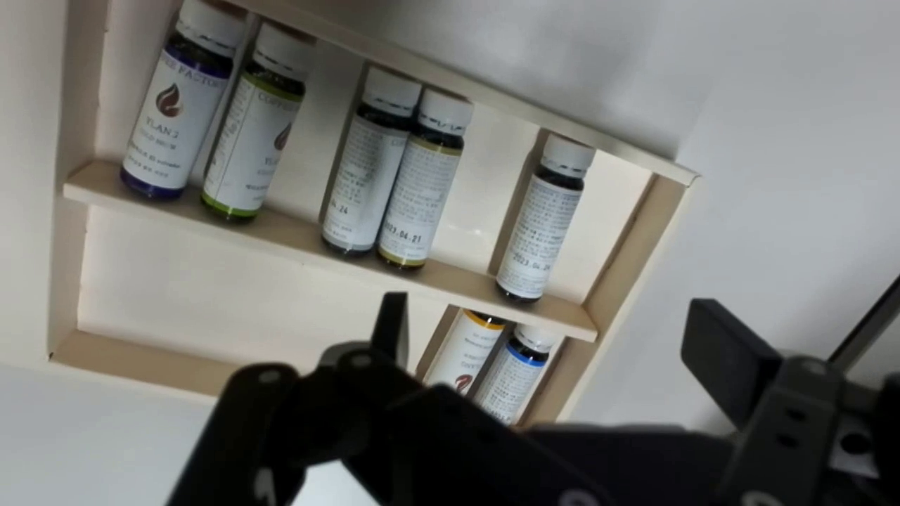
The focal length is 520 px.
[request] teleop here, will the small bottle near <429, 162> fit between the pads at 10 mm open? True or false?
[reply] false
